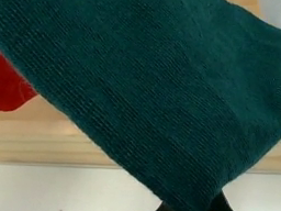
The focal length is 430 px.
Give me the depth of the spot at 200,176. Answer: Somewhere near 10.0cm.
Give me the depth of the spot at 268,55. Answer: Somewhere near 12.9cm.
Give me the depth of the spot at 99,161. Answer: Somewhere near 37.9cm.
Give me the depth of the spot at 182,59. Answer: Somewhere near 10.4cm.
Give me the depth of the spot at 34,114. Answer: Somewhere near 46.4cm.
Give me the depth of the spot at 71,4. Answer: Somewhere near 9.2cm.
